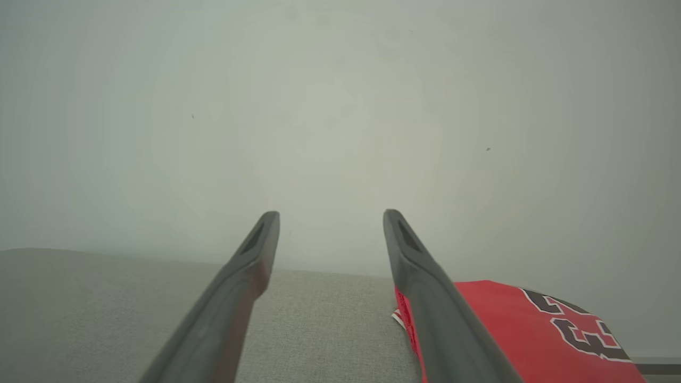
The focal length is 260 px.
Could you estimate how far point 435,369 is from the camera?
0.06 m

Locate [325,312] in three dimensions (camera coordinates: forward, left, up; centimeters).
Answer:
(33.5, 1.9, -12.9)

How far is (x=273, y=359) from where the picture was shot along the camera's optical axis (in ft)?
0.86

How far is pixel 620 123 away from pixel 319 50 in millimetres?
556

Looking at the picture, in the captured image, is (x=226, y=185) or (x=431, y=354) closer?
(x=431, y=354)

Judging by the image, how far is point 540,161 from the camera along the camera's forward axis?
0.48 m

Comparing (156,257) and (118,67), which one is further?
(156,257)

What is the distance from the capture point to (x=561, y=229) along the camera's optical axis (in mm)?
518

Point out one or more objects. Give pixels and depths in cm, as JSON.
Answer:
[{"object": "garment", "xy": [531, 335], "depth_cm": 23.6}]

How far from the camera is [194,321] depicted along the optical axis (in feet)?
0.21

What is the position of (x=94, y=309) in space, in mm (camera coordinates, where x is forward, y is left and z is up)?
(309, 302, -120)

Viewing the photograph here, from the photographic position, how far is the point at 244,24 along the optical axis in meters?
0.45

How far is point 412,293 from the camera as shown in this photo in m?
0.08

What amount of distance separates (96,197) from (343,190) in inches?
22.00

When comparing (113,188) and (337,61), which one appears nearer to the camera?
(337,61)

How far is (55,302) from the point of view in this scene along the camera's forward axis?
311mm

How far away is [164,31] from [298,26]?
25.1 centimetres

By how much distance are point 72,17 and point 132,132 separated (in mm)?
235
